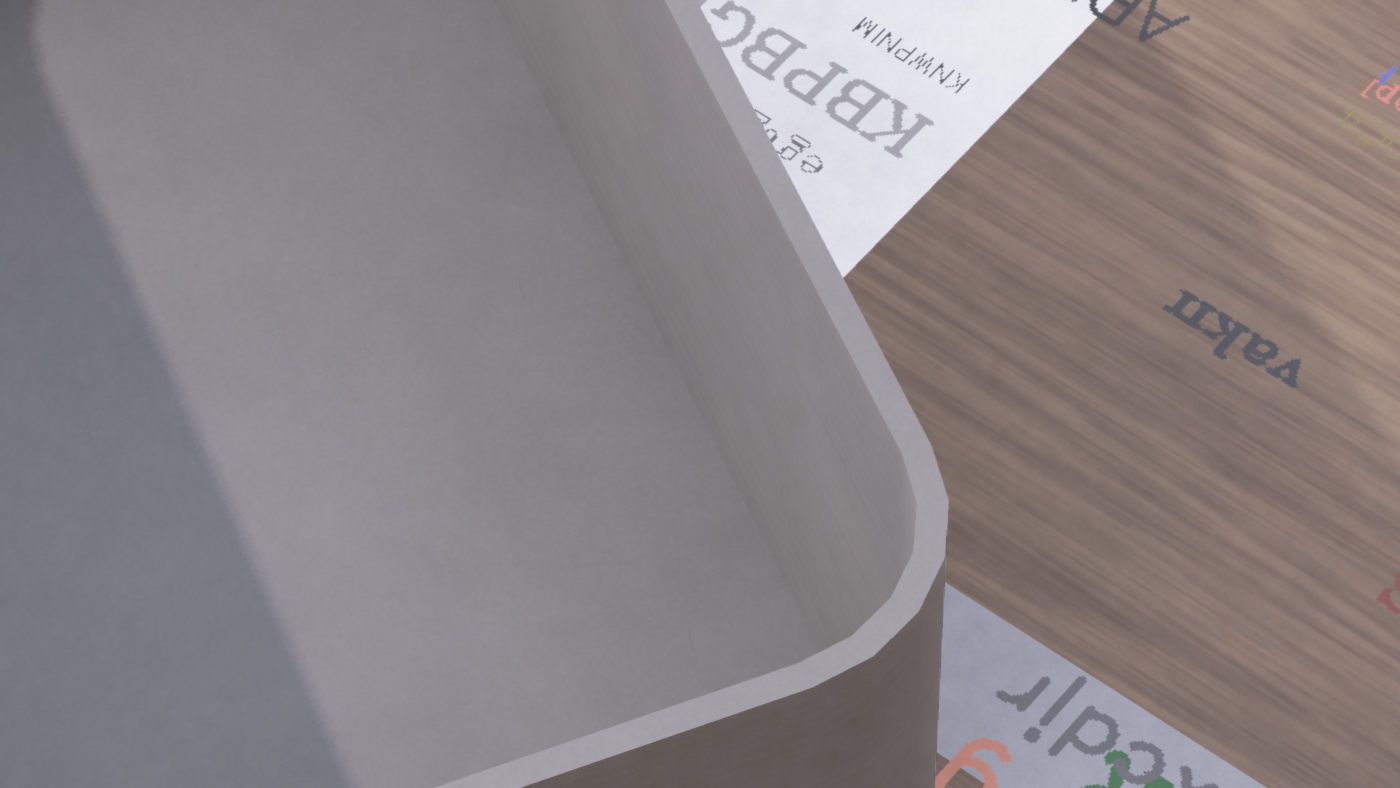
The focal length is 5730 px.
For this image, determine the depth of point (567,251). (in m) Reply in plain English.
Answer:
Around 0.916 m.
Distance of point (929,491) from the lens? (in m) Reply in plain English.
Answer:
Roughly 0.781 m from the viewpoint.
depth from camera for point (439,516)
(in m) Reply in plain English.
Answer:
I'd say 0.885 m.
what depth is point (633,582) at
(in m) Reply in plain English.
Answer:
Close to 0.878 m.
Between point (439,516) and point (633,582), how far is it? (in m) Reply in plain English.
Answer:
It's about 0.033 m.
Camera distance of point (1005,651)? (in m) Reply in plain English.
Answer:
0.873 m.
